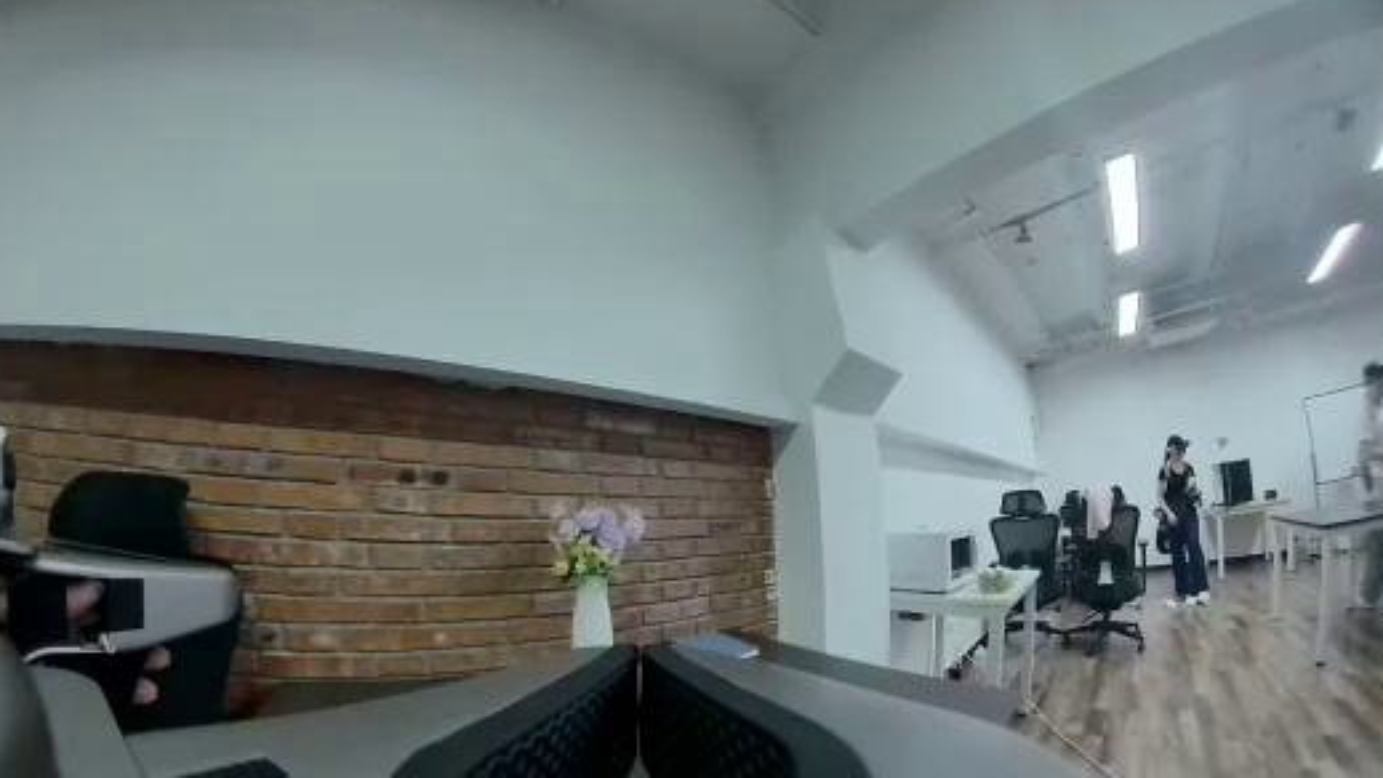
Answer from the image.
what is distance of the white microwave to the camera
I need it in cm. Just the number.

139.6

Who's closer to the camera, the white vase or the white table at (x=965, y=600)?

white vase

